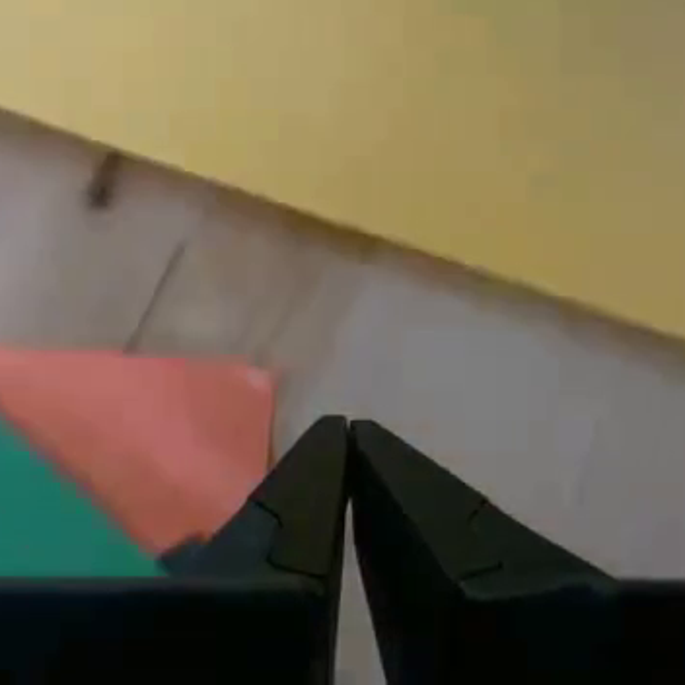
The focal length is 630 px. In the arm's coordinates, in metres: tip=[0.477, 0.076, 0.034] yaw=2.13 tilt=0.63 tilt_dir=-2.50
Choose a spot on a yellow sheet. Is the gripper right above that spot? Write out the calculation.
Yellow sheet: at (543, 129)
Going straight down, the gripper lands at: (339, 461)
Error right in the picture ≈ 0.050 m
Error up in the picture ≈ 0.074 m
Picture right, in the arm's axes = (cos(yaw), sin(yaw)) = (cos(2.13), sin(2.13)) = (-0.531, 0.848)
Picture up, in the arm's axes = (-sin(yaw), cos(yaw)) = (-0.848, -0.531)
Move = error right * picture right + error up * picture up = 0.050 * (-0.531, 0.848) + 0.074 * (-0.848, -0.531) = (-0.089, 0.003) m
Target = tip + move = (0.477, 0.076) + (-0.089, 0.003) = (0.388, 0.079) m
Length of the move = sqrt((-0.089)^2 + 0.003^2) = 0.089 m
Lined up (within 0.02 m)? 0.089 >= 0.02, so no
